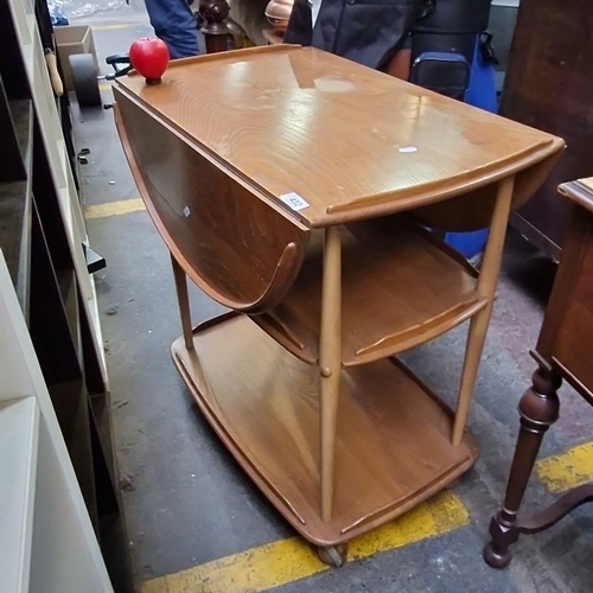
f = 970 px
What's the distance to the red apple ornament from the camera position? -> roughly 175 cm
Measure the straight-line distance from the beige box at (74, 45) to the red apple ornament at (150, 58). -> roughly 213 cm
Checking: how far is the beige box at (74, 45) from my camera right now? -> roughly 373 cm
